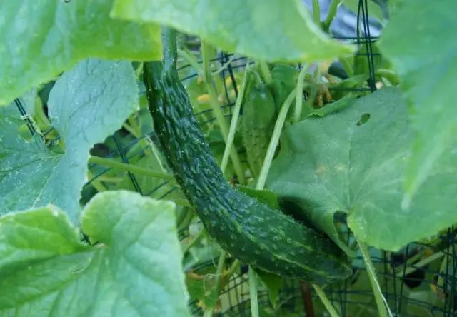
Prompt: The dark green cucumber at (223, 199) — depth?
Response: Approx. 70.3 centimeters.

